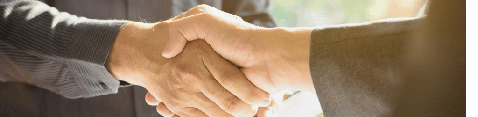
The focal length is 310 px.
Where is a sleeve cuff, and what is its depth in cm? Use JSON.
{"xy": [93, 55], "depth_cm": 32.2}
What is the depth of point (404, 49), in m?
0.207
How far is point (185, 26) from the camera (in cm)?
30.4
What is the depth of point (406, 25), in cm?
21.3
